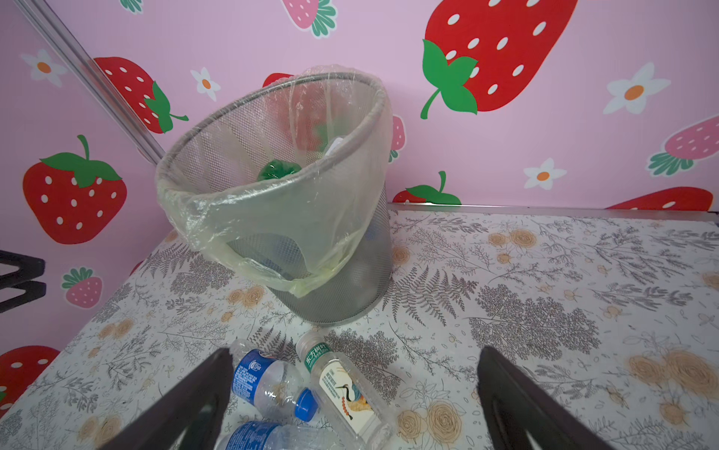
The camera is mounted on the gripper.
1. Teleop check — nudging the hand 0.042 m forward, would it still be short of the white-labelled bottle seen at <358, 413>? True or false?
true
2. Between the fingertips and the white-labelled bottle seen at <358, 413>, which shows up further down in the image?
the white-labelled bottle seen at <358, 413>
